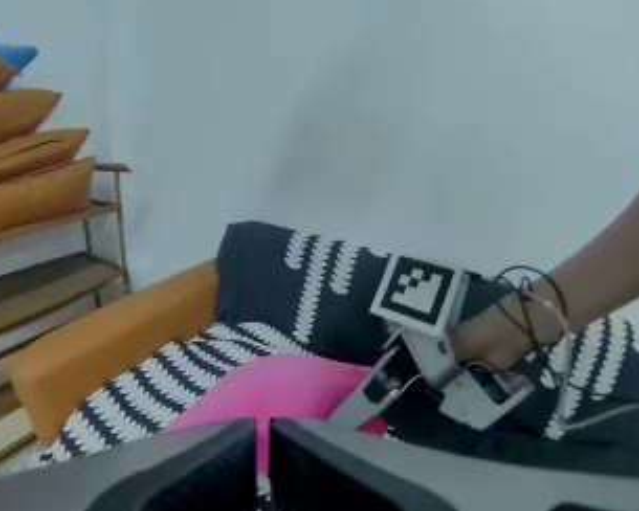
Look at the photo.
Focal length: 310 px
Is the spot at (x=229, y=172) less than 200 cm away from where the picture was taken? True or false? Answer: True
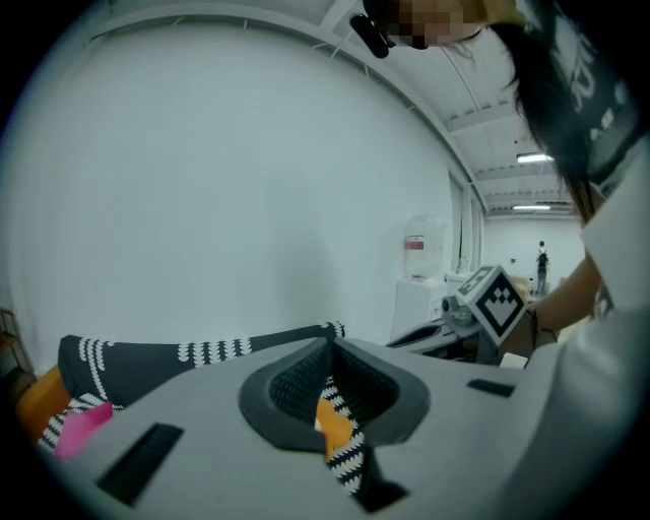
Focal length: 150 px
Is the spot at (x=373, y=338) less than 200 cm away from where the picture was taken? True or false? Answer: True
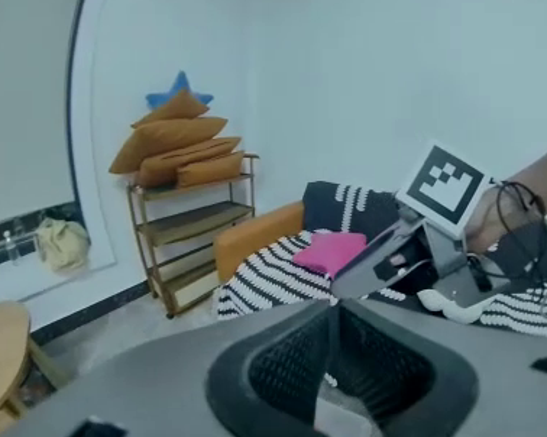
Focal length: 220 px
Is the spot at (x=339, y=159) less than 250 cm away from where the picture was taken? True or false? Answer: True
